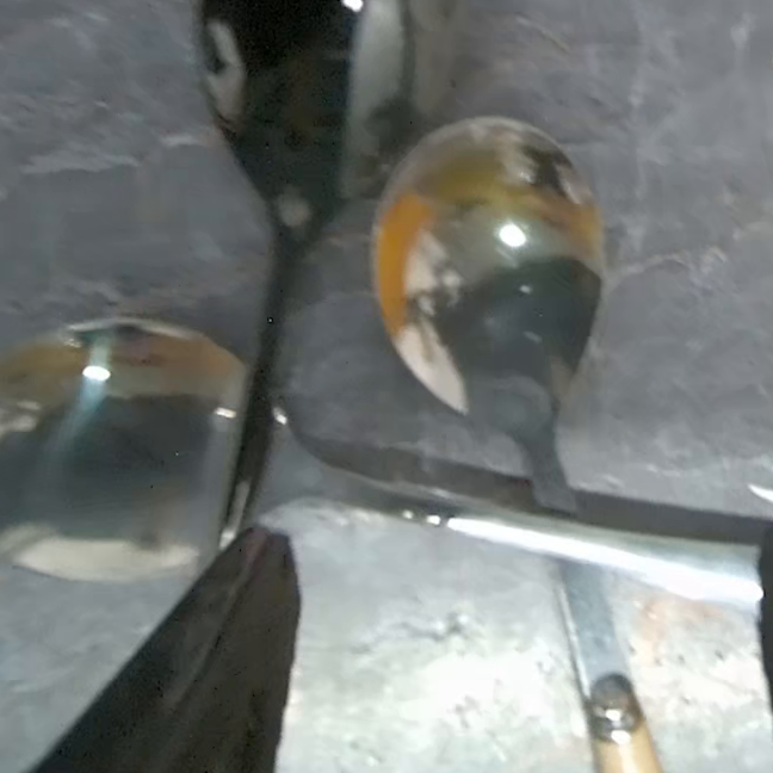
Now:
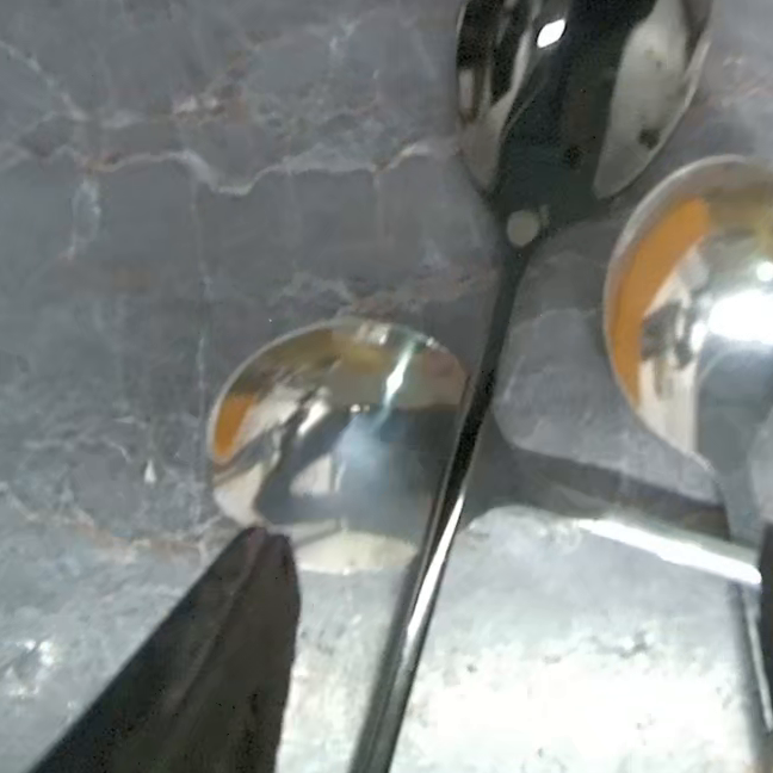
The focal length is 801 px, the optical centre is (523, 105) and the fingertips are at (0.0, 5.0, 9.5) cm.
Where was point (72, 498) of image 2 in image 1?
out of view
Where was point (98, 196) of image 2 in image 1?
out of view
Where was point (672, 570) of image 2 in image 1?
[482, 548]
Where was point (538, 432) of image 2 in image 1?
[330, 420]
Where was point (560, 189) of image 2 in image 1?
[314, 169]
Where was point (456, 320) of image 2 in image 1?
[232, 312]
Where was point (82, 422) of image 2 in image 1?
out of view
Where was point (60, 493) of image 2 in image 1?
out of view
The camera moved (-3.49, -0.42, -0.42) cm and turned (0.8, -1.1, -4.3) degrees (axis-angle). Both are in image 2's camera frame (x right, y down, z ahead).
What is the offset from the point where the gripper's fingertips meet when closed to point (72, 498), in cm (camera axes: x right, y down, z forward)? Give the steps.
Same point in image 1: out of view, so can't triangulate
Estimated depth ≈ 12.4 cm
Right of the camera ≈ -7.0 cm
Down from the camera ≈ 5.7 cm
From the fingertips = (right, down, depth) − fingertips = (-7.0, 5.7, 12.4) − (0.0, 5.0, 9.5) = (-7.0, 0.7, 2.9) cm
Is that point where the fingertips would close? no
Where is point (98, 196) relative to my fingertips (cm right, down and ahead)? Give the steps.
Same point in image 1: out of view, so can't triangulate
Estimated depth ≈ 12.6 cm
Right of the camera = (x − centre x) × depth / focal length = (98 − 523) × 12.6 / 801 = -6.7 cm
Down from the camera = (y − centre y) × depth / focal length = (196 − 105) × 12.6 / 801 = 1.4 cm
From the fingertips = (right, down, depth) − fingertips = (-6.7, 1.4, 12.6) − (0.0, 5.0, 9.5) = (-6.7, -3.6, 3.1) cm
Is that point where the fingertips would close? no
